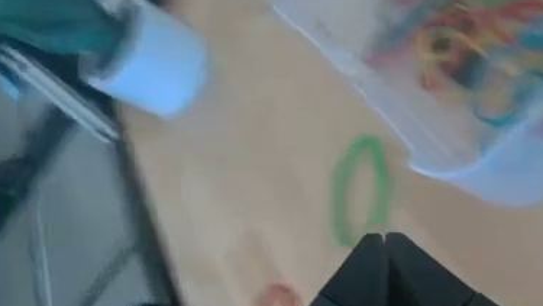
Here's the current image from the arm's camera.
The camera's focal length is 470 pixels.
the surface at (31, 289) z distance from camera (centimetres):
255
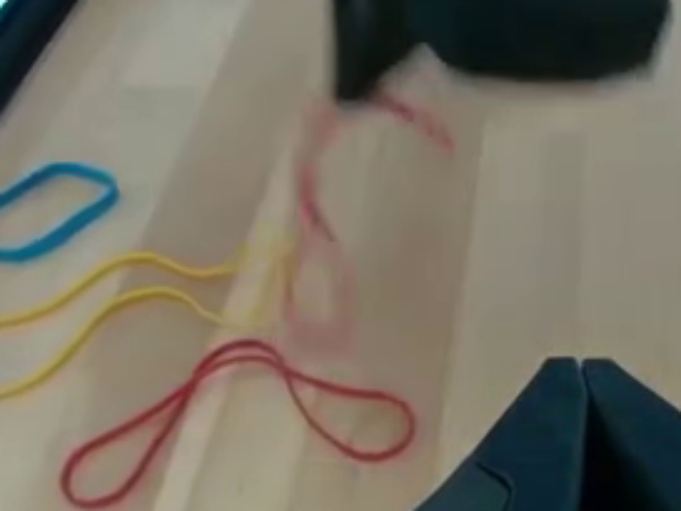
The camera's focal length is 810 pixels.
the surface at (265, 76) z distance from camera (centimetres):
43
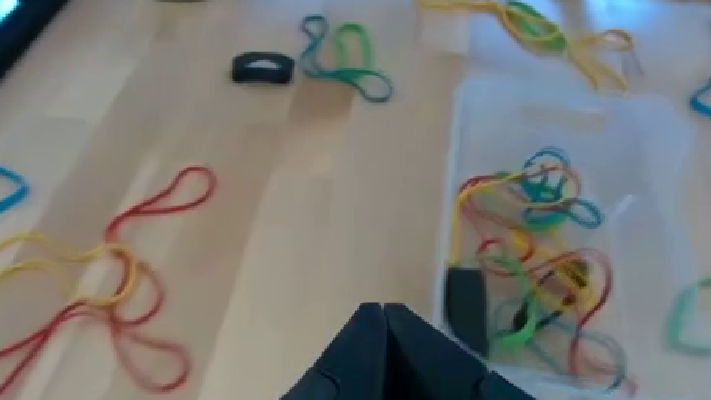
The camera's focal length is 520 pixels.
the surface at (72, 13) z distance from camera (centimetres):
48
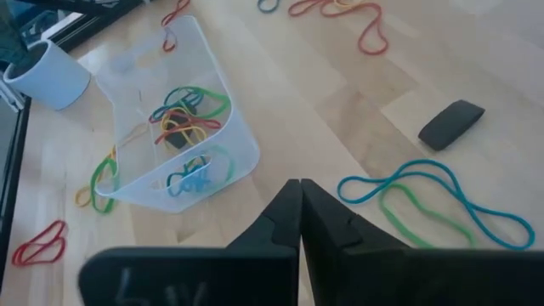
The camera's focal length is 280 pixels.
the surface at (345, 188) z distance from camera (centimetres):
24
